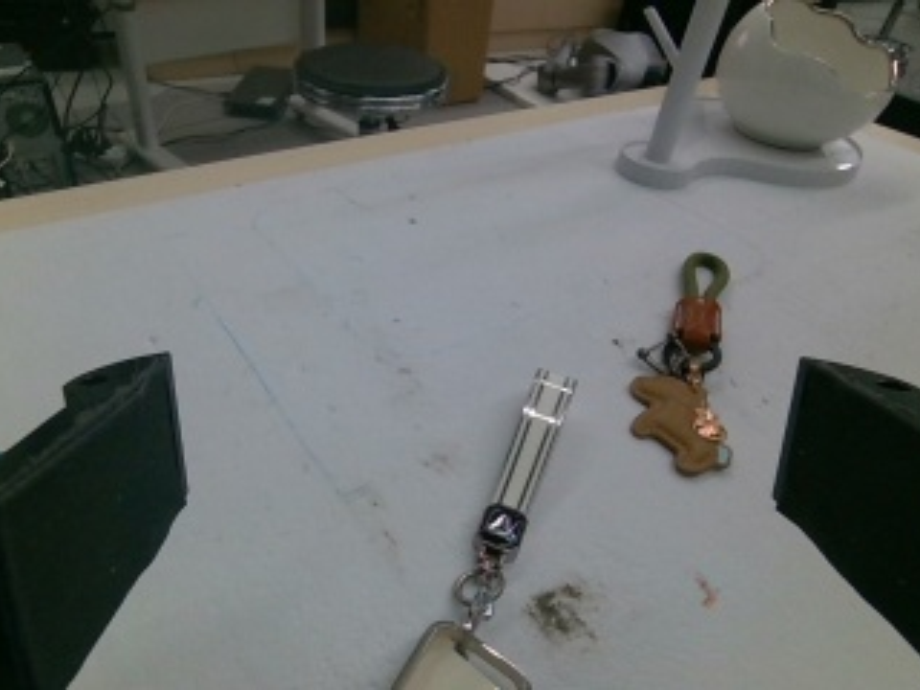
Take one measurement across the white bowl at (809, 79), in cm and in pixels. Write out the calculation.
Real span ≈ 12.8 cm
Edges: (722, 52), (883, 105)
Span in pixels = √((883 - 722)² + (105 - 52)²) = 169 px
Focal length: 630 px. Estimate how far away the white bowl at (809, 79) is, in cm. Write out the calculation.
Depth = focal length · real span / span in pixels = 630 · 12.8 / 169 = 47.7 cm
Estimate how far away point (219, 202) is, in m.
0.403
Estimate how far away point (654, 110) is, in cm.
61.4
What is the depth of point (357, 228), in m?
0.393
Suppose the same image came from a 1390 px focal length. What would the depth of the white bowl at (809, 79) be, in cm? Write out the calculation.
Depth = focal length · real span / span in pixels = 1390 · 12.8 / 169 = 105.3 cm
